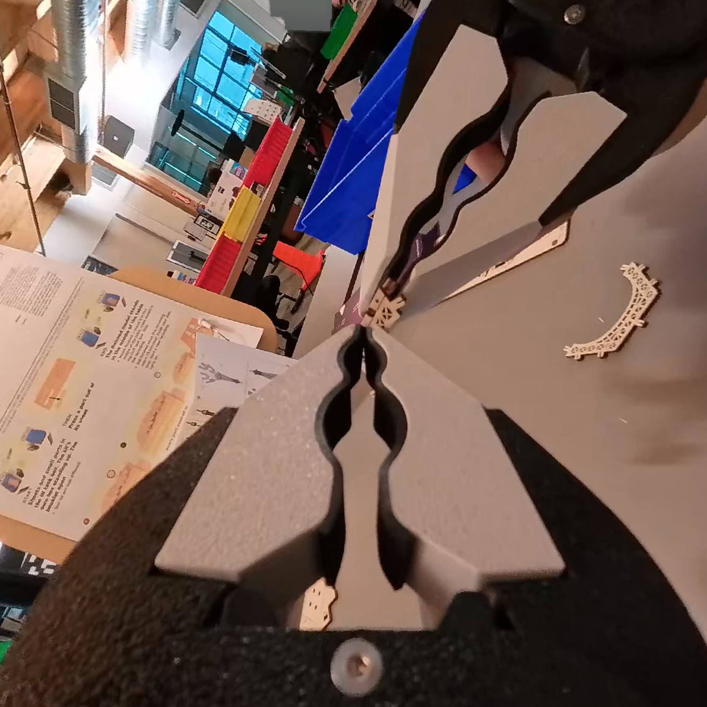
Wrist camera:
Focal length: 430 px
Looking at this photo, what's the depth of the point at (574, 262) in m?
0.284 m
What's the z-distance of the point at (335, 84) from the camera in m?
3.358 m
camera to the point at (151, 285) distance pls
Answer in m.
0.542 m
